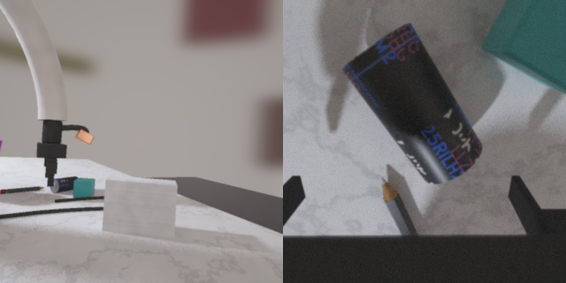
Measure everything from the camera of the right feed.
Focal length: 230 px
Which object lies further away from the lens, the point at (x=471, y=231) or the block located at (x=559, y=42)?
point at (x=471, y=231)
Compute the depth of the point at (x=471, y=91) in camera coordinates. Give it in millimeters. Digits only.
117
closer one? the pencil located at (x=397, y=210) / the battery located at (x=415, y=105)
battery
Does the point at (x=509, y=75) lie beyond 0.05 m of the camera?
yep
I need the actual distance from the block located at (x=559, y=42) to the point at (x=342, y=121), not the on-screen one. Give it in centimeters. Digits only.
10
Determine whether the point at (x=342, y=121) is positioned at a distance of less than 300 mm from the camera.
yep
